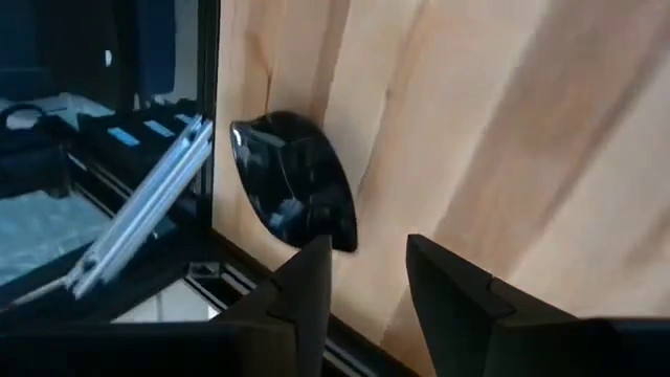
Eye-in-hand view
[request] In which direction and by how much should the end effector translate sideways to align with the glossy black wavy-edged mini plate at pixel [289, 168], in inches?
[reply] left: 1.6 in
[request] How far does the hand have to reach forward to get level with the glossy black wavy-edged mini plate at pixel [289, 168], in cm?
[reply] approx. 9.9 cm
